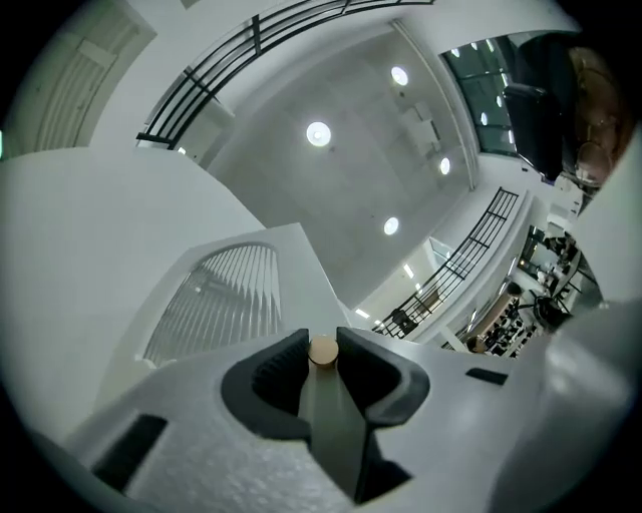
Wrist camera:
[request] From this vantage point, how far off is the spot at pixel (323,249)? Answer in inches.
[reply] Approx. 218.4 in
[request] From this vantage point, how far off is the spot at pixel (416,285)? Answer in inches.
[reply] Approx. 272.0 in
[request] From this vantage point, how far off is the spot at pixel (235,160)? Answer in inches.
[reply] Approx. 134.6 in
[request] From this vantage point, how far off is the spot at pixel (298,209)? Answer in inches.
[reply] Approx. 183.3 in
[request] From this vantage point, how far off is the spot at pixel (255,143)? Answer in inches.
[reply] Approx. 131.2 in
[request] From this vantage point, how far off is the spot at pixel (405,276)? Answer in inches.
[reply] Approx. 252.1 in
